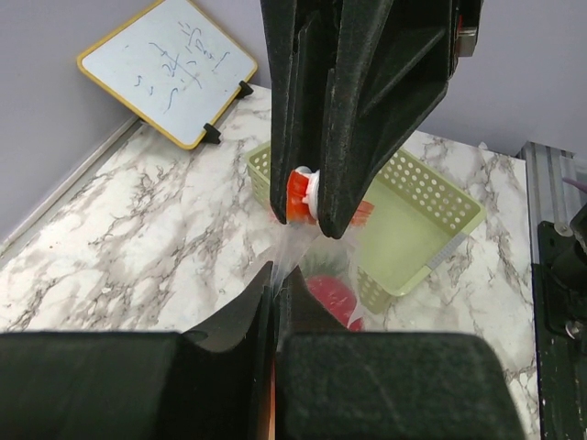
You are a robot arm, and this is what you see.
Going by depth from the camera, is the spot at pixel x=88, y=90 the nearer one relative to the spot at pixel x=54, y=26? (yes/no)

no

For the log: distance between the spot at pixel x=88, y=90 and the spot at pixel x=393, y=173? Answer in cm.

The spot at pixel x=88, y=90 and the spot at pixel x=393, y=173 sit about 51.5 centimetres from each other.

Which has the larger depth value, the spot at pixel x=31, y=186 or the spot at pixel x=528, y=126?

Of the spot at pixel x=31, y=186 and the spot at pixel x=528, y=126, the one with the larger depth is the spot at pixel x=528, y=126.

How far does the spot at pixel x=102, y=111 lie from the point of view of this shot? Answer in cm.

Seen from the camera, the spot at pixel x=102, y=111 lies at a depth of 61.6 centimetres.

I need to know which is nearer the camera, the spot at pixel x=393, y=173 or the spot at pixel x=172, y=291.

Comparing the spot at pixel x=393, y=173 with the spot at pixel x=172, y=291, the nearer to the camera is the spot at pixel x=172, y=291.

